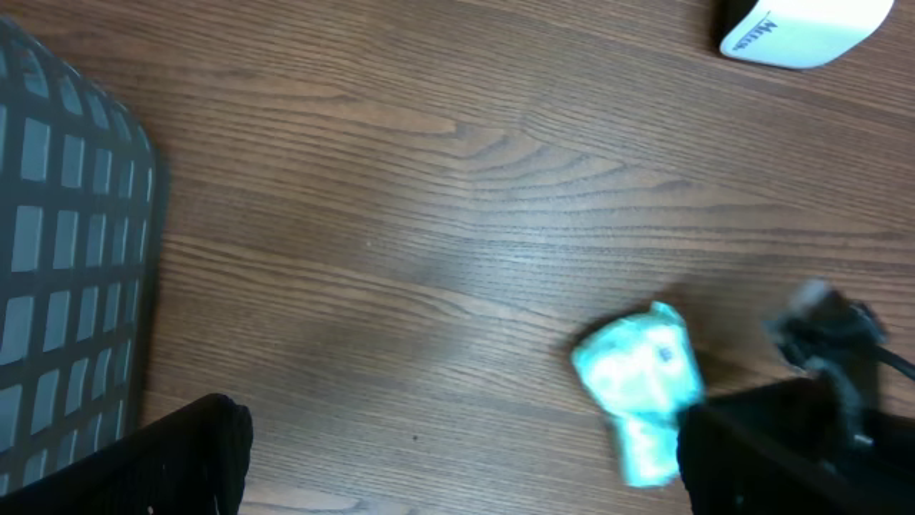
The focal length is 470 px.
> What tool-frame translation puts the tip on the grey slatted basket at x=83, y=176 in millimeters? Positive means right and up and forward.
(-175, +12, +138)
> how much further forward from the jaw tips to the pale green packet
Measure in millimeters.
187
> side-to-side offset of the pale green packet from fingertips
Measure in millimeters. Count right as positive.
+122
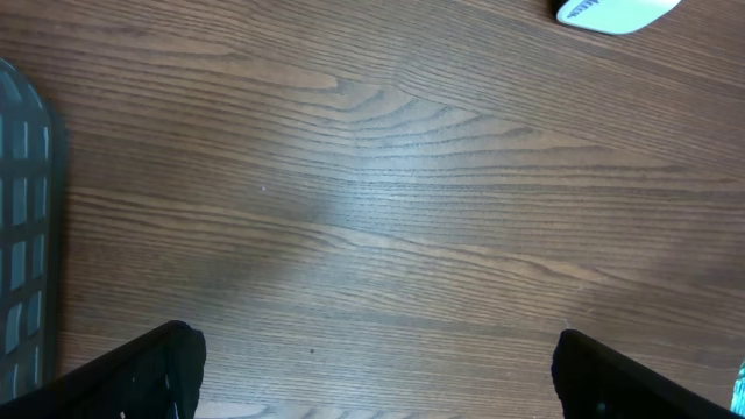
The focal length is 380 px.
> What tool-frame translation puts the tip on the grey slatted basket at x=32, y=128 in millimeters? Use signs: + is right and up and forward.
(-202, +18, +149)
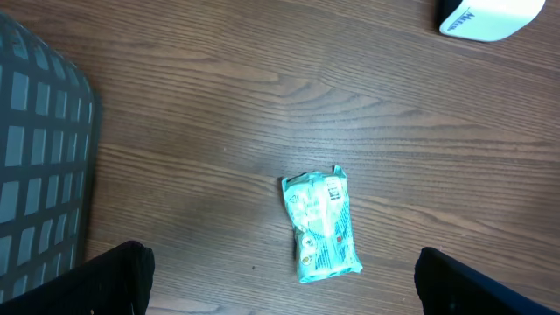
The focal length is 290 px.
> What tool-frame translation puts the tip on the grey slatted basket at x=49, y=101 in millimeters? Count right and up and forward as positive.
(-175, +17, +139)
